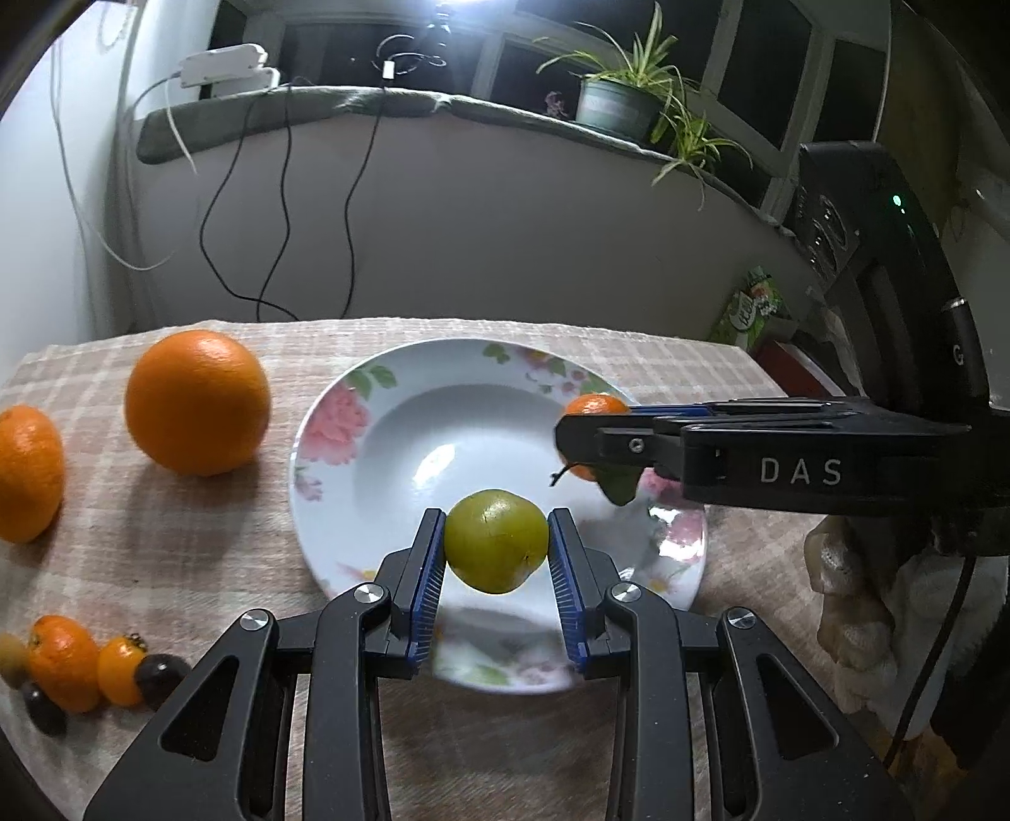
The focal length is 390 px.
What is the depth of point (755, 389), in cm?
34.7
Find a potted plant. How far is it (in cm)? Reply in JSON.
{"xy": [615, 103], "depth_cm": 46.2}
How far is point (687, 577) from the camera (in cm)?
13.1
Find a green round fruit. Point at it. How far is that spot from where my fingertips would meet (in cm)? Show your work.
Where the fingertips would meet: pixel (497, 521), depth ≈ 13.1 cm
Green round fruit: pixel (497, 540), depth ≈ 10.5 cm
Ahead = object depth − fingertip depth = 10.5 − 13.1 = -2.6 cm
Right of the fingertips ≈ 0.0 cm
Down from the fingertips ≈ -0.1 cm
Total distance = √(ahead² + right² + down²) = √((-2.6)² + 0.0² + (-0.1)²) = 2.6 cm
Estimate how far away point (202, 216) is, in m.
0.345
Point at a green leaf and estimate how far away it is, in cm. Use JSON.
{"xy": [618, 485], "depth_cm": 15.5}
